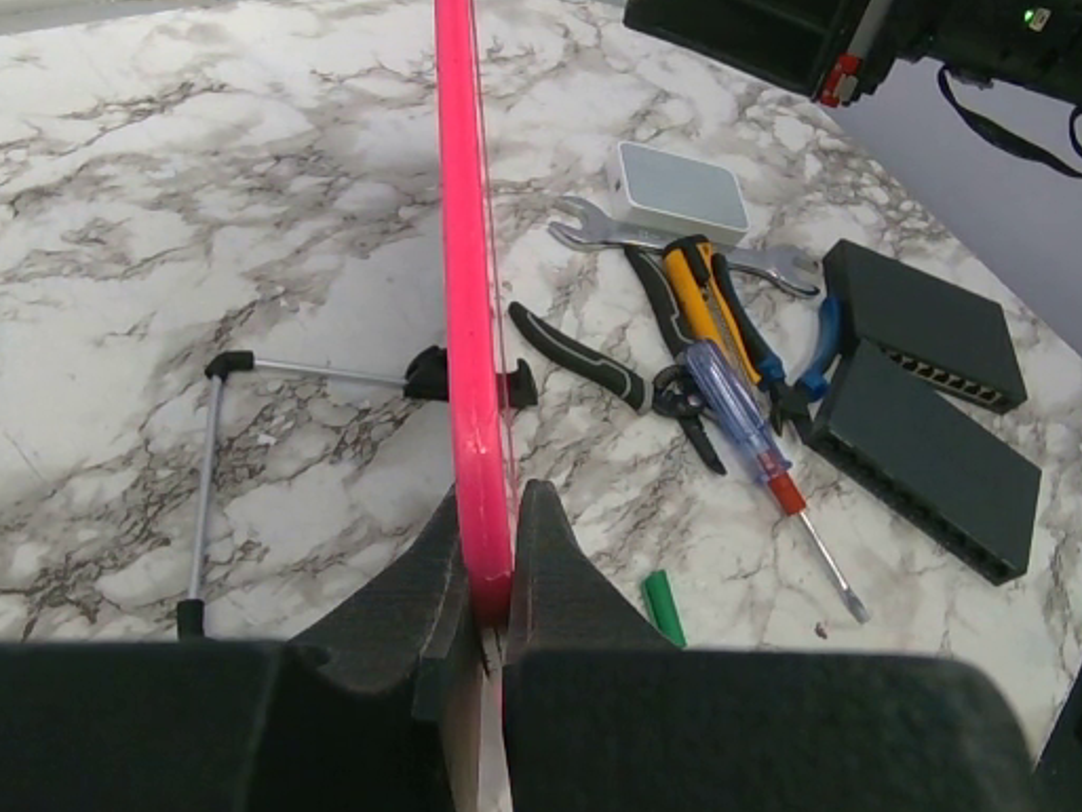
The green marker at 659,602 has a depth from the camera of 43 cm.
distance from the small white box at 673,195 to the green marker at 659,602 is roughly 31 cm
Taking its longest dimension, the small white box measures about 11 cm.
